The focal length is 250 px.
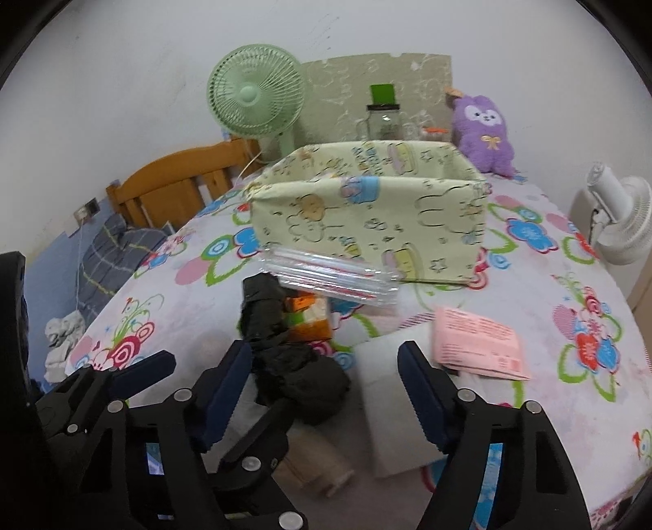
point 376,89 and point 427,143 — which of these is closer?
point 427,143

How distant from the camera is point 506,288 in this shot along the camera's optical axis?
0.19m

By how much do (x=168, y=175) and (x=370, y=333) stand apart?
38.15 inches

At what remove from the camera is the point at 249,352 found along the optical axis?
0.11 metres

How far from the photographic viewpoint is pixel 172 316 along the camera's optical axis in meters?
0.24

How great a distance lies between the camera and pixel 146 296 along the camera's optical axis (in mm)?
276

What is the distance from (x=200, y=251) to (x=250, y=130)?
290mm

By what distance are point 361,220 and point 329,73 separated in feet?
1.87

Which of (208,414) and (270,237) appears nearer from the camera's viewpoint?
(208,414)

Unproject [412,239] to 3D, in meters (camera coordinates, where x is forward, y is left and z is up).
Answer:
(0.186, -0.069, 0.031)

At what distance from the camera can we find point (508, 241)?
0.24 m

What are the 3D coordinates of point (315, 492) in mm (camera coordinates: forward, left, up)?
(95, 5, -110)

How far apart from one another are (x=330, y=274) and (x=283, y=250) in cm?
4.4

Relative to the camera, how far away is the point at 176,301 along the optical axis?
0.26m

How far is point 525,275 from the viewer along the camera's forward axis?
195mm

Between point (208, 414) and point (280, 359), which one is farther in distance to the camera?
point (280, 359)

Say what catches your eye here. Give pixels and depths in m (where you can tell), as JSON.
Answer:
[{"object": "glass jar", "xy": [383, 122]}, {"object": "cream cartoon-print fabric box", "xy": [367, 220], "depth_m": 0.185}, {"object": "pink packet", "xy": [477, 343], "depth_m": 0.127}, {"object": "purple plush", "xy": [485, 131], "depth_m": 0.381}, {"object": "white fan", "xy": [620, 220]}, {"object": "crumpled black plastic bag", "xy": [294, 367], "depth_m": 0.124}]

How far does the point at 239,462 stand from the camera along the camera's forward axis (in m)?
0.07
